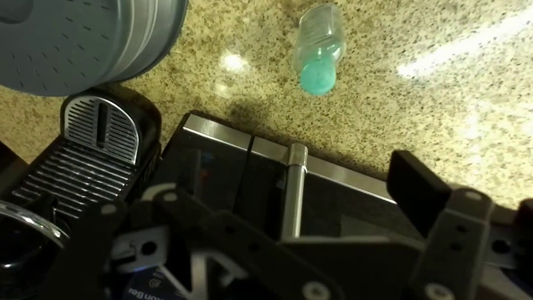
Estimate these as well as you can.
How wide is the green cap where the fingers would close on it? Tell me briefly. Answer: That'd be about 2.2 cm.
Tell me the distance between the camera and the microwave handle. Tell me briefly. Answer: The microwave handle sits about 28.9 cm away.
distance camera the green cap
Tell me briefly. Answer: Approximately 22.2 cm.
